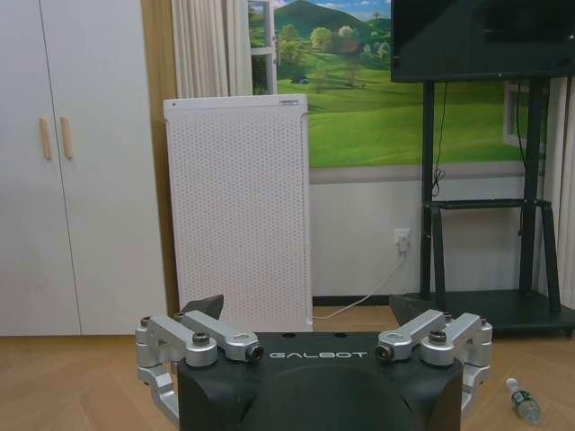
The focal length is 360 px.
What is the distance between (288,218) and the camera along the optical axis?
1.443 m

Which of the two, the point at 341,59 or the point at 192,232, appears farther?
the point at 341,59

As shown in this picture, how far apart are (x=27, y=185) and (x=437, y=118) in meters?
1.981

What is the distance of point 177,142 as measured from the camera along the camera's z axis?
1.415 metres

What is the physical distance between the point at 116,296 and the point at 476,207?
5.491 feet

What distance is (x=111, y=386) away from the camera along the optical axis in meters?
1.330

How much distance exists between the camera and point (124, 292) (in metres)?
1.555

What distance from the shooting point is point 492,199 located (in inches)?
70.91

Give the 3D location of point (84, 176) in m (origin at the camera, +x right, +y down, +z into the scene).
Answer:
(-0.863, -0.187, 1.494)

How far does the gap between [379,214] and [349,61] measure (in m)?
0.824

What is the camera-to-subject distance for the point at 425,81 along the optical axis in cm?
161.0

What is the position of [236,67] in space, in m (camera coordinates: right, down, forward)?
(-0.250, -0.748, 1.728)

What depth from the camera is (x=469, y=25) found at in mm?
1553

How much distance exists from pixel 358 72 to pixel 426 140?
1.651 ft

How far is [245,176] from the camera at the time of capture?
141.8cm

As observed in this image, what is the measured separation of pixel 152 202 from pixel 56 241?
477mm

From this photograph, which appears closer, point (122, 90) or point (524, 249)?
point (122, 90)

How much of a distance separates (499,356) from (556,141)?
1.094 m

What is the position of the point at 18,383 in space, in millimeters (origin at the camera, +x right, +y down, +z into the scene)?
(-1039, 631, 1360)

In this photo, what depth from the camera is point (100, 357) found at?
1.533 metres

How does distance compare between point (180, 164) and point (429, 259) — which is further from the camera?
point (429, 259)
